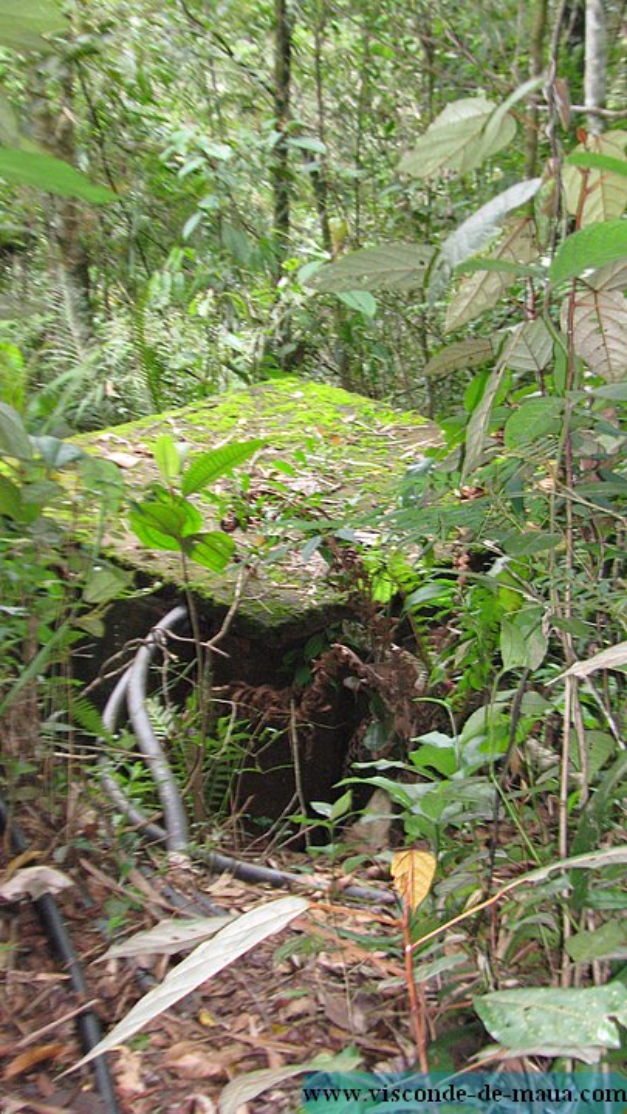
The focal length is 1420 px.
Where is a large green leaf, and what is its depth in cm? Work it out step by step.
Position in the image: (202, 966)
Edge pixels: (75, 1065), (301, 898)
Size in the image = sqrt((301 - 75)^2 + (1065 - 898)^2) = 281 px
True size: about 32.0 cm
Distance from the camera = focal length * true size / size in the image = 1420 * 32.0 / 281 = 161.7 cm
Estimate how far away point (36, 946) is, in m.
2.202
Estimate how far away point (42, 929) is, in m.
2.226
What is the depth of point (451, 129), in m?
1.805
